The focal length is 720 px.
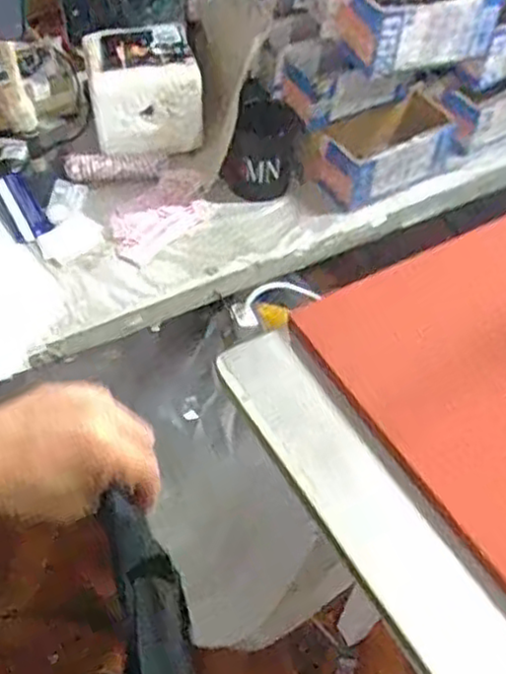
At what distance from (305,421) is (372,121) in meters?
0.545

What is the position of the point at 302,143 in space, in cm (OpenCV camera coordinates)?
(6.0, -24.4, 95.0)

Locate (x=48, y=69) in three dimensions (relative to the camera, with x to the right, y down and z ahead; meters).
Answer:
(-0.307, -0.398, 1.092)

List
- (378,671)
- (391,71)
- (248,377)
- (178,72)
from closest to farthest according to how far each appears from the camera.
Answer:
(248,377) → (391,71) → (178,72) → (378,671)

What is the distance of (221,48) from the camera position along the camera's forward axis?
0.983m

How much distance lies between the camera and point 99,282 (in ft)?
2.895

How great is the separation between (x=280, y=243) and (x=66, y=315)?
0.282 metres

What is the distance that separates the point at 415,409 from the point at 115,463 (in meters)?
0.331

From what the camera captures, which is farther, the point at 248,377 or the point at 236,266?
the point at 236,266

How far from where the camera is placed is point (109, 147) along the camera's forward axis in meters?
0.990

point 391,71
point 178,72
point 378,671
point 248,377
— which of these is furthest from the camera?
point 378,671

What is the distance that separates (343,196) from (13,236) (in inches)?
17.40

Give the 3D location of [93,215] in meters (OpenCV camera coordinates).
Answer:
(-0.209, -0.157, 0.940)

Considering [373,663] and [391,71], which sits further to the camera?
[373,663]

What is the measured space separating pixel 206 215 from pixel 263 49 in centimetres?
20.6

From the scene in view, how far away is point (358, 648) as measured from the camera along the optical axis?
1.276 m

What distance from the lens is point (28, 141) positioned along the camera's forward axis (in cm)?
102.7

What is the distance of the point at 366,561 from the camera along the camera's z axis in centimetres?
57.5

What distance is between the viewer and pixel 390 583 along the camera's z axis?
56.4 centimetres

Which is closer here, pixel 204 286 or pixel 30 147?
pixel 204 286

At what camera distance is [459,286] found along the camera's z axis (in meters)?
0.683

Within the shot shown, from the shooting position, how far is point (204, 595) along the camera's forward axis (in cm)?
85.6

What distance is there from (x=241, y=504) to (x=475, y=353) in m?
0.361
